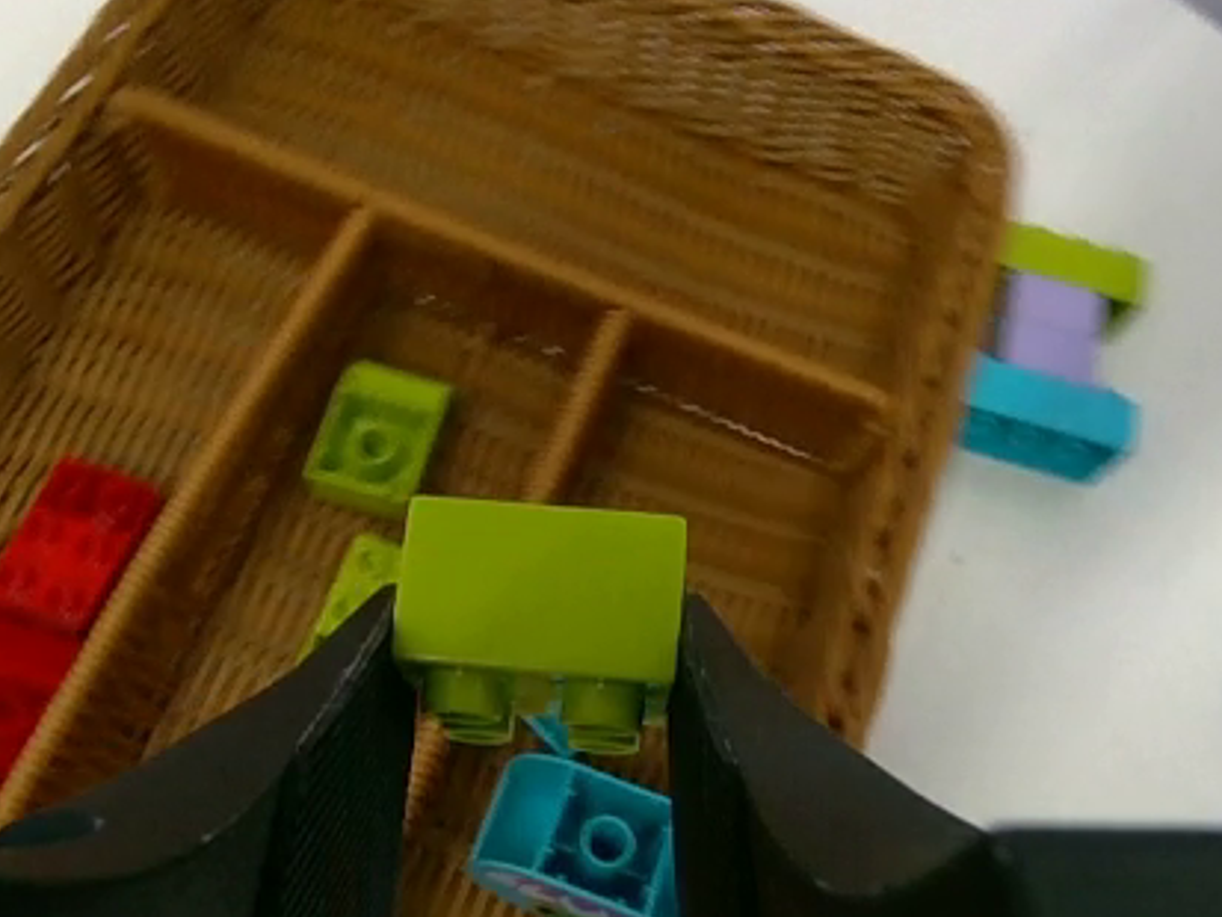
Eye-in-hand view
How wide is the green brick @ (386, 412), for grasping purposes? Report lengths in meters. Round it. 0.03 m
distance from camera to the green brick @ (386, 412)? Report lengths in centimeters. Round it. 36 cm
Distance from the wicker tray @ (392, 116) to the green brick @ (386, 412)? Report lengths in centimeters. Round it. 13 cm
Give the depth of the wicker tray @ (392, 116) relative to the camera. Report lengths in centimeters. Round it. 42 cm
